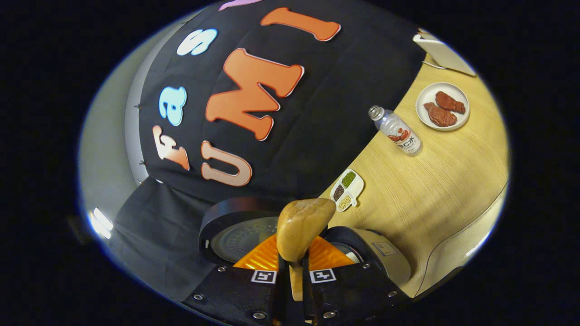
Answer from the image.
Of the spot at (268, 115) and the spot at (265, 60), the more remote from the camera is the spot at (268, 115).
Of the spot at (267, 59) and the spot at (210, 101), the one sitting further away is the spot at (210, 101).
The camera is separated from the spot at (287, 131) by 56 cm.
The camera depth at the spot at (359, 167) is 54 cm.
The estimated depth of the spot at (235, 192) from the camera is 79 cm.
